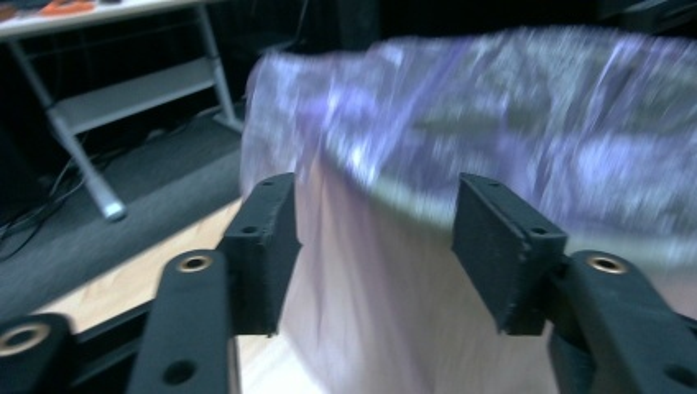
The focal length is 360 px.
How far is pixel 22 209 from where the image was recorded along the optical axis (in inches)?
53.45

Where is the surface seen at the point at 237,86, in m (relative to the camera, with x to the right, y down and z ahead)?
(-0.646, -0.646, 2.069)

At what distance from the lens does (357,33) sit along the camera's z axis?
4.667ft

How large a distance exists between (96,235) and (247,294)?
1.62 m

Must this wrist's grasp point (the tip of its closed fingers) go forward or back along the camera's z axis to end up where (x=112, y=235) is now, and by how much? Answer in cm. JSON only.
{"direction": "forward", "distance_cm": 126.1}

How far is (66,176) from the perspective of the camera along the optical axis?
5.318 ft

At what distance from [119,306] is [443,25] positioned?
1417mm

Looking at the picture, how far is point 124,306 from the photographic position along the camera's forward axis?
13.13 inches

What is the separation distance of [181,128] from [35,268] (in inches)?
40.52

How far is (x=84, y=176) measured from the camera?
1.58 m

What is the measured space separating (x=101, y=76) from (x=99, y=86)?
4.6 cm

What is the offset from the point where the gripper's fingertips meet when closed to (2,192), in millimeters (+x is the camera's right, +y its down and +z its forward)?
(-1281, -23, 1189)

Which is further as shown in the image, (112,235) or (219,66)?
(219,66)

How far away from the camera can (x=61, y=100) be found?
4.827ft

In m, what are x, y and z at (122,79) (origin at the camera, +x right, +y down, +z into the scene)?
(-1.091, -0.568, 1.707)

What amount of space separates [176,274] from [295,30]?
86.19 inches

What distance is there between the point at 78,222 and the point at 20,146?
0.36 meters

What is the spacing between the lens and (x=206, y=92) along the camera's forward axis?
2.09 m

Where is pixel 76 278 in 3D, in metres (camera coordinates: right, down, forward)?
(-0.934, 0.279, 1.214)

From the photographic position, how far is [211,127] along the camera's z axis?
2.05 meters

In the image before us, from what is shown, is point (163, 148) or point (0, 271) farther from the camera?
point (163, 148)

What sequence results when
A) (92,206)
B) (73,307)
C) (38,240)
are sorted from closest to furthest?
(73,307) < (38,240) < (92,206)

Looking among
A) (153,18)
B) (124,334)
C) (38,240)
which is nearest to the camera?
(124,334)

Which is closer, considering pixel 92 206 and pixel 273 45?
pixel 92 206

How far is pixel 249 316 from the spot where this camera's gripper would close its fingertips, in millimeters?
50

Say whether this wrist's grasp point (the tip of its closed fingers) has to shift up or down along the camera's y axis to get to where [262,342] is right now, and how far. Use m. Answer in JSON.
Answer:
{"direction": "down", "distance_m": 0.114}

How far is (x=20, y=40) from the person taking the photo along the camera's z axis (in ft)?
4.36
